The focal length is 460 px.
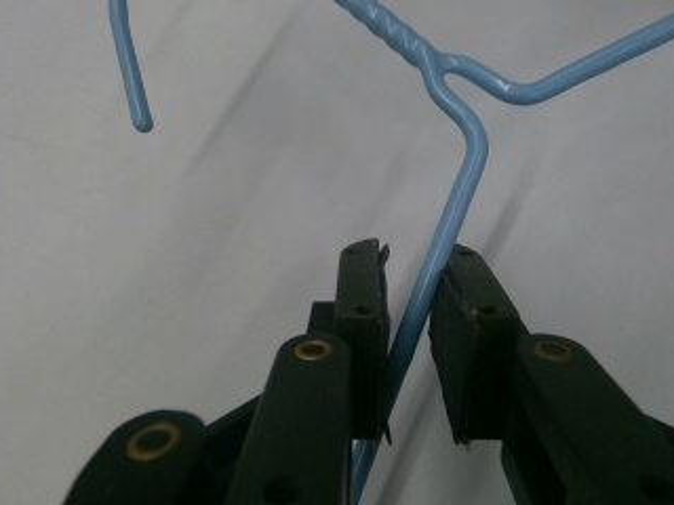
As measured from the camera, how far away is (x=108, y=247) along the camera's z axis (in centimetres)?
15.3

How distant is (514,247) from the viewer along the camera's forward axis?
12.2 centimetres

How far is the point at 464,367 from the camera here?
0.075 meters

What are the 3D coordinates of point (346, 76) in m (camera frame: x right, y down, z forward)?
(0.003, -0.058, 0.150)

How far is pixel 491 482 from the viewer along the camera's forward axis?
0.352 ft

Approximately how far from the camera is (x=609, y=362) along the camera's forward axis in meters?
0.108

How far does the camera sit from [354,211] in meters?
0.136

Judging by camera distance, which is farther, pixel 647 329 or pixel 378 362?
pixel 647 329

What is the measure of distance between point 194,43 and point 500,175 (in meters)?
0.120

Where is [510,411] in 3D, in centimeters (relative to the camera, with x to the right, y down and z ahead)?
(2.8, 2.6, 7.2)

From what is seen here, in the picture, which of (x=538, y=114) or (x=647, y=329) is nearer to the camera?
(x=647, y=329)

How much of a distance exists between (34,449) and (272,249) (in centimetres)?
9.2

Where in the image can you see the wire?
(472, 160)

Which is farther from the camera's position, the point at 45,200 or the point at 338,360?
the point at 45,200

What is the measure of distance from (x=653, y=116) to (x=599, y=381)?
0.099 metres

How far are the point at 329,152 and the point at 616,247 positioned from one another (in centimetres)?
8.5

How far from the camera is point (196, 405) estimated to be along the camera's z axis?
0.130m

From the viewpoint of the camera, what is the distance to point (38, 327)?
0.150 m
